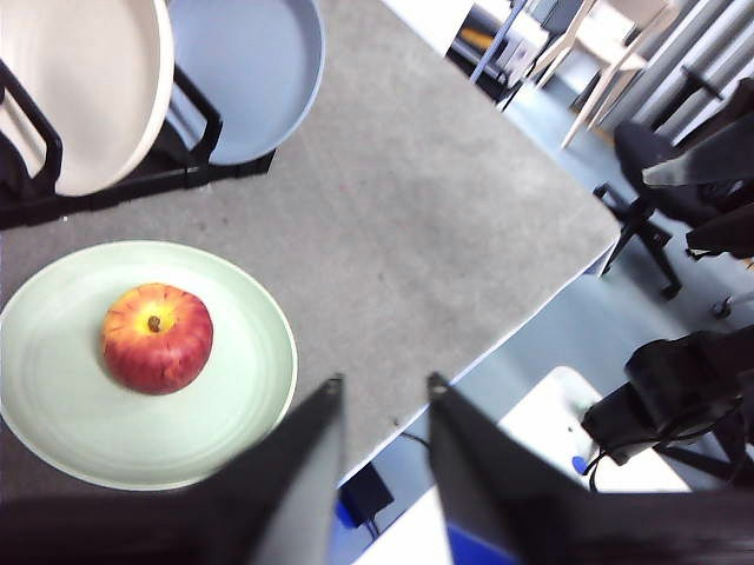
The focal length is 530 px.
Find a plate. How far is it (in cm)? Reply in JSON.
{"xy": [113, 436], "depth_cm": 35.4}
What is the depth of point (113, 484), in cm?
32.4
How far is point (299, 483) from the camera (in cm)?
8.8
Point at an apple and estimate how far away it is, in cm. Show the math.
Pixel: (158, 324)
Opposite edges: (143, 392), (169, 286)
Size in the image = sqrt((169 - 143)**2 + (392 - 286)**2) = 109 px
Actual size ~ 7.1 cm
Depth = focal length * actual size / size in the image = 530 * 7.1 / 109 = 34.5 cm
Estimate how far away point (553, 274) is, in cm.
70.4
